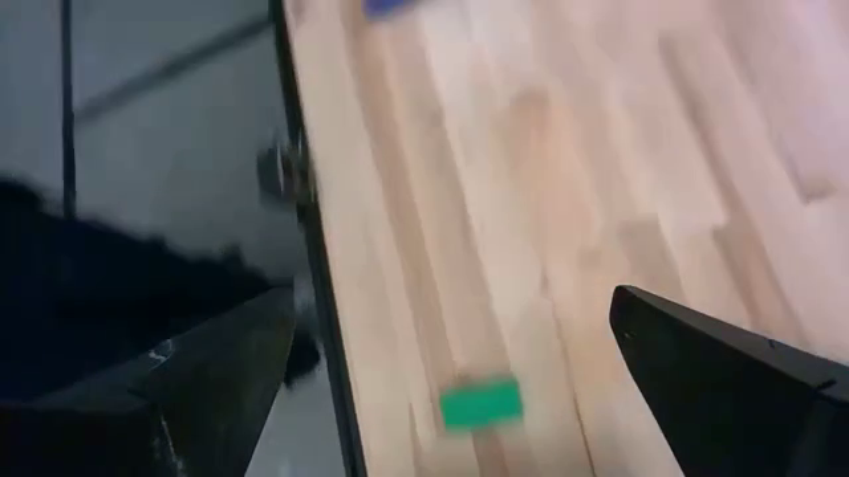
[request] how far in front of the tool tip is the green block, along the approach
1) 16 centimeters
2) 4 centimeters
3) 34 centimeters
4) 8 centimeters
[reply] 1) 16 centimeters
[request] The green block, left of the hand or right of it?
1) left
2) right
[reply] 2) right
